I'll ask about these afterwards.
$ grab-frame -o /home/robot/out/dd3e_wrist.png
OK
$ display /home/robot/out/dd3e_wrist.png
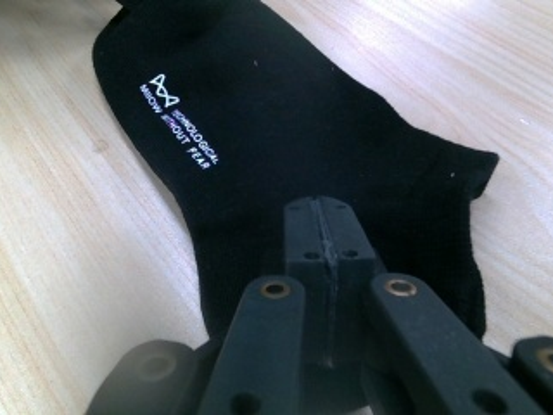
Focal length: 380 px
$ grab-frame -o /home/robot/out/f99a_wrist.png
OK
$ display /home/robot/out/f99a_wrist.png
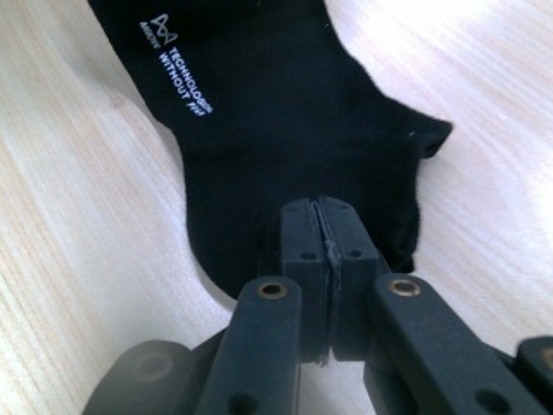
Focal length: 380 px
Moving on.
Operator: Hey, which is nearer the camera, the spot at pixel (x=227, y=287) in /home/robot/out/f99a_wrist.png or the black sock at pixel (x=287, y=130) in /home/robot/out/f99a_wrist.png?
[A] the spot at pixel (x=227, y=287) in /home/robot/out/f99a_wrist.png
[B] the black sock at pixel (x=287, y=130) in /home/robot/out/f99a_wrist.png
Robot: A
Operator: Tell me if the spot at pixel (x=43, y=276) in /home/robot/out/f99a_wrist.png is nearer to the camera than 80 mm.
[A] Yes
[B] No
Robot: B
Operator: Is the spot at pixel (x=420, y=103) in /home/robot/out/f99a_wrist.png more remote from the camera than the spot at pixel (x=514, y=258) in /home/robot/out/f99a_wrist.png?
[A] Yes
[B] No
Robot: A
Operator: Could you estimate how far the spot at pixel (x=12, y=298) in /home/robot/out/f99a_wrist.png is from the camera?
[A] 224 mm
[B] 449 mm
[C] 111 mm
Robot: C
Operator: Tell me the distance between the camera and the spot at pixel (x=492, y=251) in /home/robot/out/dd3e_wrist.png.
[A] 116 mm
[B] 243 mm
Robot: A
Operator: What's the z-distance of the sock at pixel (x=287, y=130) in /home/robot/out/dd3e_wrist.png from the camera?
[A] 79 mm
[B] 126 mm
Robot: B
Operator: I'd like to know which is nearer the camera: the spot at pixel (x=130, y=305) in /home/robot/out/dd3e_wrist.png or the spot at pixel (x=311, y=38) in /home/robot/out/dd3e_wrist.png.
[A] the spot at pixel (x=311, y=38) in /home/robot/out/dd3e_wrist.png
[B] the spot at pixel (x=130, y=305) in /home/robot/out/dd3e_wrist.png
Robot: B
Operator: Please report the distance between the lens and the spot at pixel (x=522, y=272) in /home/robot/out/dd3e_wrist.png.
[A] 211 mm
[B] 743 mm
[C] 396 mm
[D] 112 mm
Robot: D
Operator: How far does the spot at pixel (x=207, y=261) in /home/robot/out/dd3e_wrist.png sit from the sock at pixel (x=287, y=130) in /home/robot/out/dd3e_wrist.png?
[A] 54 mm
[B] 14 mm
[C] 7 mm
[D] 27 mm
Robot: A
